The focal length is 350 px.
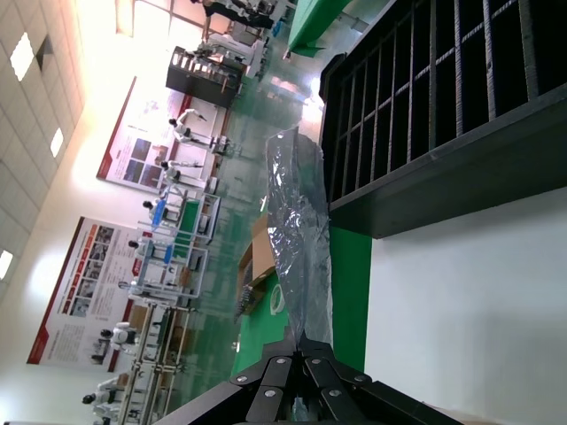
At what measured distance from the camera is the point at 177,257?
6.396 m

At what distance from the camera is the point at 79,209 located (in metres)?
6.984

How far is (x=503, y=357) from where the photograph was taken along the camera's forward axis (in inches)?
15.22

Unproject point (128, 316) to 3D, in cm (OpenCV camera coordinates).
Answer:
(-304.0, 211.1, 690.1)

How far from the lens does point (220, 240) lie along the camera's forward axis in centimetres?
612.3

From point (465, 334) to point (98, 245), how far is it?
765.0cm

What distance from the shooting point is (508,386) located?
373 mm

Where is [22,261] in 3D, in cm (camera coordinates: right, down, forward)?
(-484.0, 95.1, 643.4)

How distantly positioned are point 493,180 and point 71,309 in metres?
7.765

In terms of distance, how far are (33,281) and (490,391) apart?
7846 mm

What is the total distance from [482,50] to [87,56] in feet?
26.872

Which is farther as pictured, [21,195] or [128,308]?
[128,308]

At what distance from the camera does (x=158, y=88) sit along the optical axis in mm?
7962

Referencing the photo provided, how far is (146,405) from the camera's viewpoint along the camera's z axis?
5.836m

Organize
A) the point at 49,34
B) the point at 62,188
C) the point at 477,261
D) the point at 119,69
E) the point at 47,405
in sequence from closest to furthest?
the point at 477,261
the point at 49,34
the point at 47,405
the point at 62,188
the point at 119,69

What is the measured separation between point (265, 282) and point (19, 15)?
5.622 metres

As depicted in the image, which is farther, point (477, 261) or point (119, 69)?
point (119, 69)

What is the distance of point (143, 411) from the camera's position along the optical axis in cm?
582.3

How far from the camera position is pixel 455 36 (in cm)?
41.8

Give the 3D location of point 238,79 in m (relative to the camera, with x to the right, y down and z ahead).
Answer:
(-0.909, -2.823, 7.436)

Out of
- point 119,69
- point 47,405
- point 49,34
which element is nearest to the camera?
point 49,34

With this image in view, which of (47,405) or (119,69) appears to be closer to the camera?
(47,405)

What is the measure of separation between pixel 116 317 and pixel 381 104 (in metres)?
7.536
